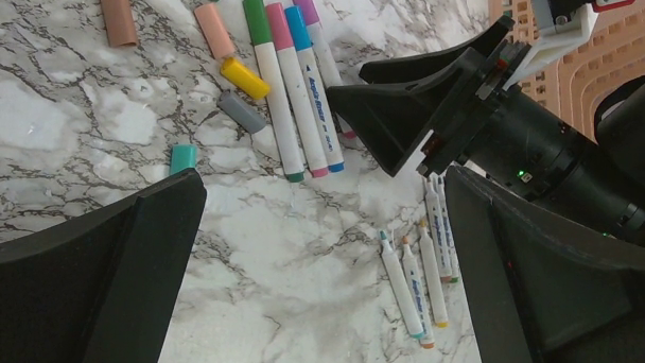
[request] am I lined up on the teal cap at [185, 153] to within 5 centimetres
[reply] No
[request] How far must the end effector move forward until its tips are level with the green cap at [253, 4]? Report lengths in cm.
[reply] 14.3
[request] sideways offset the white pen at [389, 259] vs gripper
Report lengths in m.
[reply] 0.047 to the right
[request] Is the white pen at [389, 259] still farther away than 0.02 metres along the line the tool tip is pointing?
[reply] Yes
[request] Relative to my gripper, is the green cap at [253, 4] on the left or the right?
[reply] left
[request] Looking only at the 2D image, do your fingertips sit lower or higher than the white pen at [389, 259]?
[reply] Higher
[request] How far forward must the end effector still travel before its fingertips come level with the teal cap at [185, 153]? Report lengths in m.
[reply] 0.046
